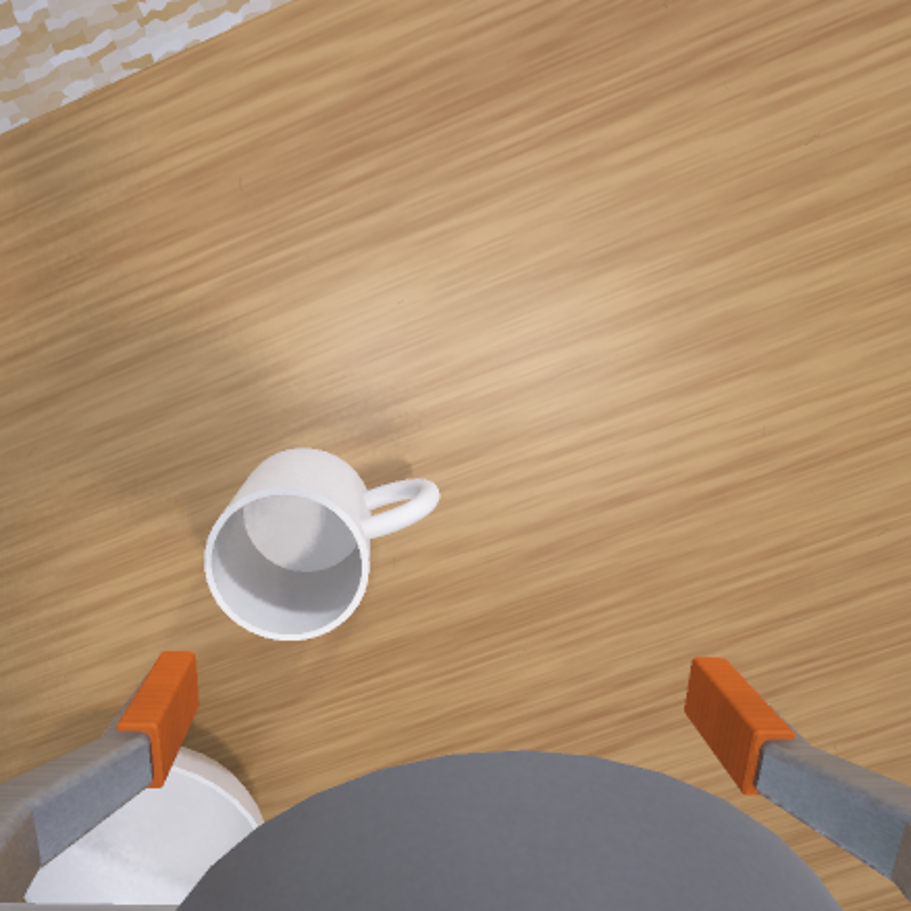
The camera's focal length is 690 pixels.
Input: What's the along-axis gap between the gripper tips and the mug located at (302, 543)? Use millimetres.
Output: 216 millimetres
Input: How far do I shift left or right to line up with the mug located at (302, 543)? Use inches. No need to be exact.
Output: 2 inches to the left
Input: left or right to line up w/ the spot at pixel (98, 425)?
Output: left
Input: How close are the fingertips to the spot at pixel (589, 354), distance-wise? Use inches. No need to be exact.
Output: 10 inches
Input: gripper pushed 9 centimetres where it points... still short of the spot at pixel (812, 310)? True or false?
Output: true
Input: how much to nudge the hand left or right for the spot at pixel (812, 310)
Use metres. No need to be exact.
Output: 0.20 metres to the right
